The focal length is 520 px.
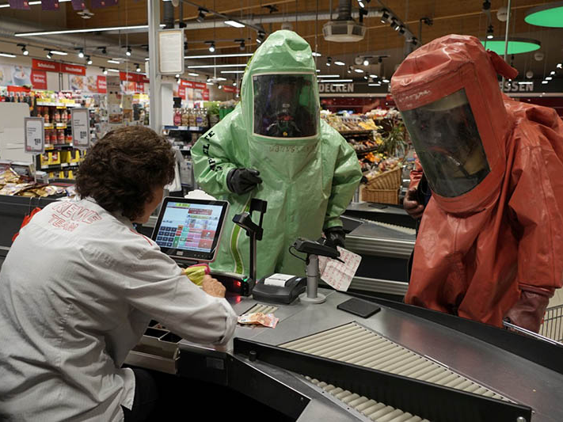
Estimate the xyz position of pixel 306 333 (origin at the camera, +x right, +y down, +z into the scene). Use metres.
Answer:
(0.09, 0.45, 1.87)

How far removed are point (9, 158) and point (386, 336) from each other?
662 centimetres

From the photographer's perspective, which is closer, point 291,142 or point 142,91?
point 291,142

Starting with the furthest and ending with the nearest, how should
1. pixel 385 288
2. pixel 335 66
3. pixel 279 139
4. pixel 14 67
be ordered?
pixel 335 66 → pixel 14 67 → pixel 385 288 → pixel 279 139

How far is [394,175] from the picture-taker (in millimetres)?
6611

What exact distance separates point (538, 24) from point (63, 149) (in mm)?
9386

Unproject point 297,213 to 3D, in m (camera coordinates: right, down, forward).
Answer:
(0.09, 0.01, 2.82)

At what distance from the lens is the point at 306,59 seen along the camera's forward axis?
2781 millimetres

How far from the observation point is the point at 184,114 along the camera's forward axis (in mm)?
7305

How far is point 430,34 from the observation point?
60.6 feet

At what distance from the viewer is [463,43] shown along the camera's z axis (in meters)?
1.81

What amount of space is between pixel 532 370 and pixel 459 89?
97 centimetres

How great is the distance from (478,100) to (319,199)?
1.22 metres

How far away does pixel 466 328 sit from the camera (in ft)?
6.16

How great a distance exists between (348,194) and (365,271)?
1.03m

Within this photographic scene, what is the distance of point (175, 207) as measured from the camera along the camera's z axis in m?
2.41

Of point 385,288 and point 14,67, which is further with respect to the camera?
point 14,67

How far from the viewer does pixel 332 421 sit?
1.39 metres

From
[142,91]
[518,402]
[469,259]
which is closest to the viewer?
[518,402]

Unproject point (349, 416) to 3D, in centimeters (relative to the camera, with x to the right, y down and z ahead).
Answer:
(19, 57, 142)

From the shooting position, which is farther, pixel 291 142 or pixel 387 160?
pixel 387 160

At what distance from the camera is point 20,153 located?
723cm

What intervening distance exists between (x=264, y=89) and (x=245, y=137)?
339mm
